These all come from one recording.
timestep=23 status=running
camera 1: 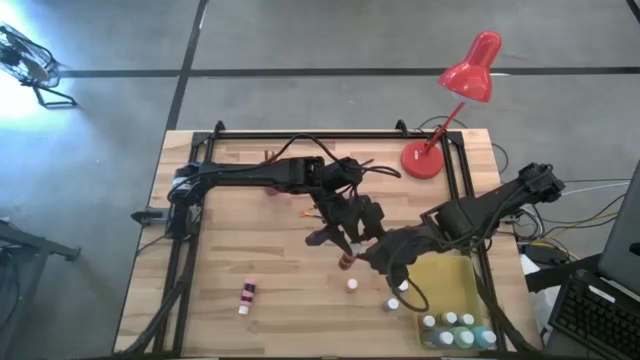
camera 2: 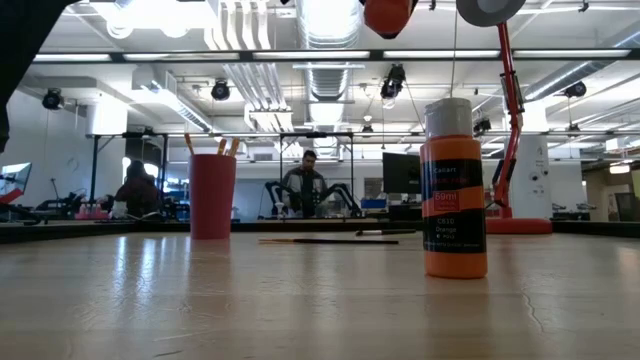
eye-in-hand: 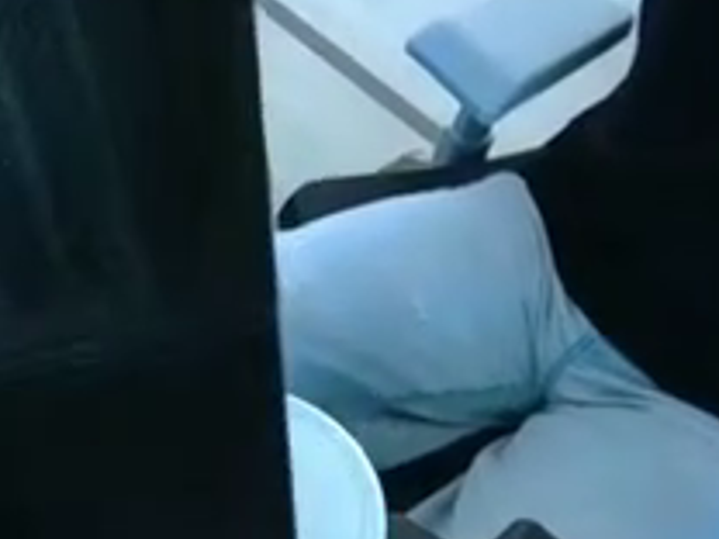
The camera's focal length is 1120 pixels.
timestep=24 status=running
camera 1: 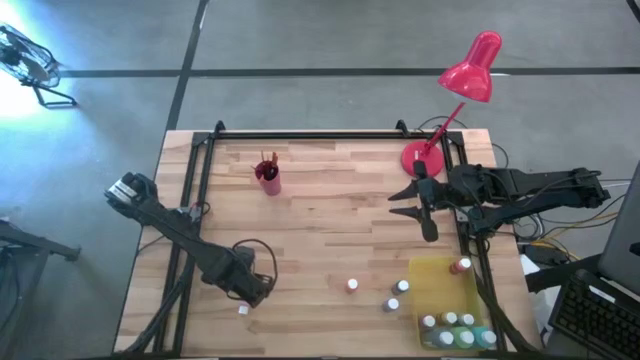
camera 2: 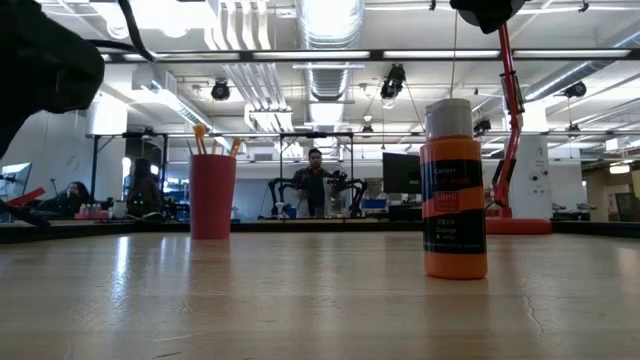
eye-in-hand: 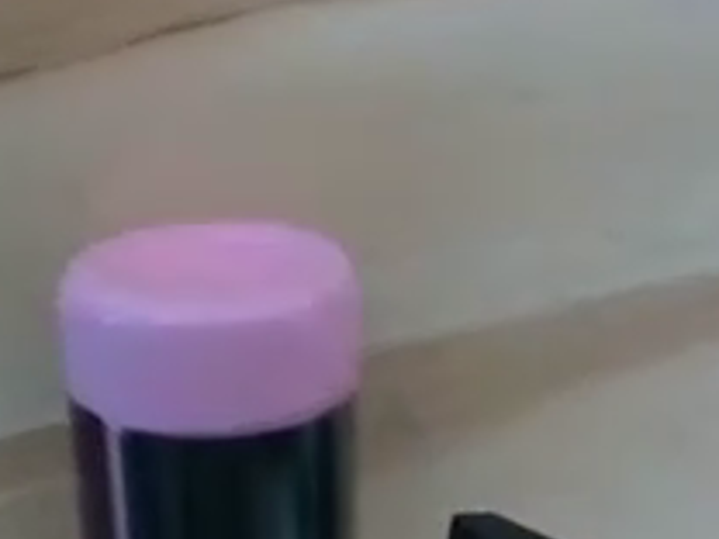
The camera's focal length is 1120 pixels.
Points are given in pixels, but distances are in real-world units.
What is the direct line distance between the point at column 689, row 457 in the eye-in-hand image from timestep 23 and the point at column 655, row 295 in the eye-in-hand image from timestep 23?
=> Around 124 millimeters.
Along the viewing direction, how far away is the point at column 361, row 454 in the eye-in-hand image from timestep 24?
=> It's 158 millimeters away.
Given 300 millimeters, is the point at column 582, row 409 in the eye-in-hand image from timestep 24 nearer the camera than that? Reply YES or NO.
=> YES
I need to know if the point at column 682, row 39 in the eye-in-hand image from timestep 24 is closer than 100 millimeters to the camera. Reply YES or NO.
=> NO
